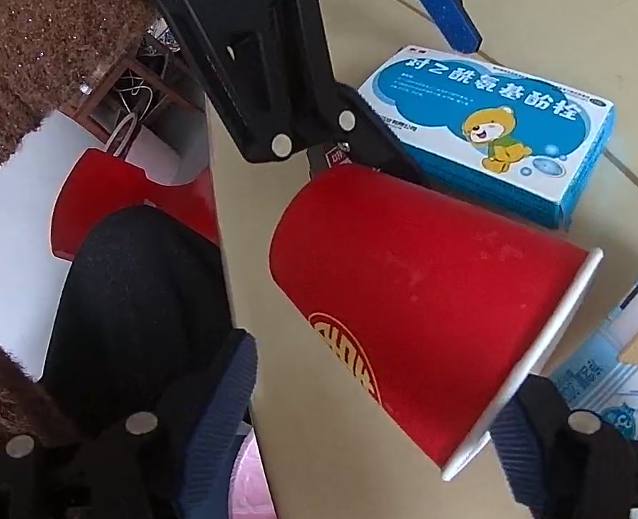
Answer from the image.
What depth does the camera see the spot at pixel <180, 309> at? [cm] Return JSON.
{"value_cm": 46.1}
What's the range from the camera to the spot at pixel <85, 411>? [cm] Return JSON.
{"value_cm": 42.7}
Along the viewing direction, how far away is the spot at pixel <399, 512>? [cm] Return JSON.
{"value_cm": 15.4}
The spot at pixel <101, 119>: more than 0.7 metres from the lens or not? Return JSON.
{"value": true}
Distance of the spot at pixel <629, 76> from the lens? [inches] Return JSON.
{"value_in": 6.2}
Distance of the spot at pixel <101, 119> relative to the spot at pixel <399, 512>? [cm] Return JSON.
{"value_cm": 194.4}
